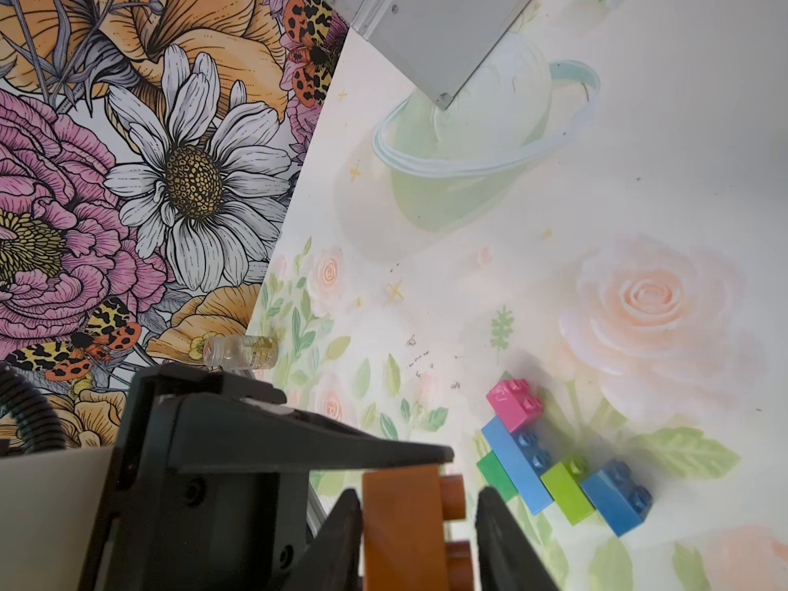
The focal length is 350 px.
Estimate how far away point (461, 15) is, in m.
0.330
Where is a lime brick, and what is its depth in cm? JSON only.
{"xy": [569, 488], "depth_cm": 23.2}
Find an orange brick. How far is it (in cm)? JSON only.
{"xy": [402, 532], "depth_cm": 9.0}
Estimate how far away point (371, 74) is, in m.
0.497
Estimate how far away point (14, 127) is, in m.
0.430
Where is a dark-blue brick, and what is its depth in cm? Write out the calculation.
Position in the image: (618, 496)
Edge pixels: (599, 512), (636, 483)
Apparent size = sqrt((636 - 599)^2 + (512 - 483)^2) = 47 px
Actual size ≈ 3.1 cm
Distance from the camera = focal length * actual size / apparent size = 350 * 3.1 / 47 = 23.1 cm
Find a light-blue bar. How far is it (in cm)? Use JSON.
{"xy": [518, 470], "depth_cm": 25.6}
